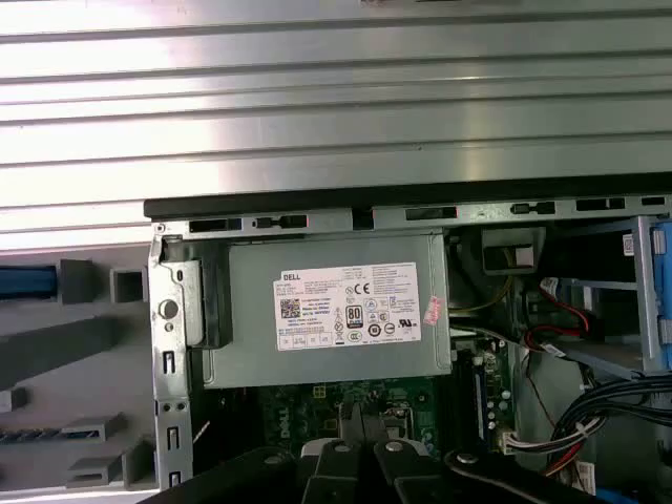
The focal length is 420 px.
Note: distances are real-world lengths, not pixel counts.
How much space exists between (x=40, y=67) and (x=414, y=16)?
1.153 ft

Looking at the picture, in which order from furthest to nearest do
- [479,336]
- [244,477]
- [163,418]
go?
[479,336]
[163,418]
[244,477]

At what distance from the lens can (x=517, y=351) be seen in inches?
14.55

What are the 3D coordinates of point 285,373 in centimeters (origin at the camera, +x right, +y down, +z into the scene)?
(-2.7, 6.2, 22.3)

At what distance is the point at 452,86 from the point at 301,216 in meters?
0.256

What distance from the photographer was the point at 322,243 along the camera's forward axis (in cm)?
22.4

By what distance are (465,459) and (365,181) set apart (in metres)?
0.311

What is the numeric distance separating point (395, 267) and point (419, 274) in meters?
0.014

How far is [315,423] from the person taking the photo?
1.178 feet

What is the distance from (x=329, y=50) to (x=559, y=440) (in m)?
0.384

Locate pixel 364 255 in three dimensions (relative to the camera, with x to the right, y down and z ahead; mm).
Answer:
(16, -1, 225)

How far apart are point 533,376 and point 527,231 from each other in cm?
19.4

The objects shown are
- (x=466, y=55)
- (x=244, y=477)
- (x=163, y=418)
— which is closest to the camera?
(x=244, y=477)

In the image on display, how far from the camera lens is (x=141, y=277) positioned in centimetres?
35.5

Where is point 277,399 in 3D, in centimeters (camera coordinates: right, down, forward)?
(-4.9, 12.3, 36.1)

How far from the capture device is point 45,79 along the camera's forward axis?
381mm

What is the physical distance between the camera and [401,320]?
0.225 m

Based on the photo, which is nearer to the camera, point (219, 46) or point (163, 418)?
point (163, 418)

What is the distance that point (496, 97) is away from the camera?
15.32 inches

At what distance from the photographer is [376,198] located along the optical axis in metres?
0.214

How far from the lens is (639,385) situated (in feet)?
0.951

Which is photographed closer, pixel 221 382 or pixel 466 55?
pixel 221 382

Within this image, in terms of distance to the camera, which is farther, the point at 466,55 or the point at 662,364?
the point at 466,55
